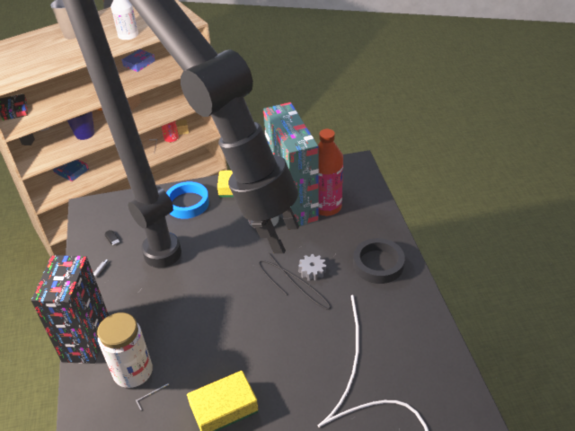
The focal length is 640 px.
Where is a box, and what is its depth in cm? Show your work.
Pixel: (297, 156)
Endpoints: (279, 105), (318, 216)
Size in pixels = √((318 − 279)² + (216 − 105)²) = 118 px
True size ≈ 24.8 cm
Depth = focal length × true size / size in pixels = 640 × 24.8 / 118 = 134.5 cm
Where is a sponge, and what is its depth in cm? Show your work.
Pixel: (223, 402)
Endpoints: (194, 415), (252, 391)
Size in pixels = √((252 − 194)² + (415 − 391)²) = 63 px
True size ≈ 9.9 cm
Depth = focal length × true size / size in pixels = 640 × 9.9 / 63 = 100.6 cm
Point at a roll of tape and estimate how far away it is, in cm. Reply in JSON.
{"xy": [192, 209], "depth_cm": 139.0}
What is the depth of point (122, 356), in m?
1.035
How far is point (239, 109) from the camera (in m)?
0.768
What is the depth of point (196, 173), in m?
2.425
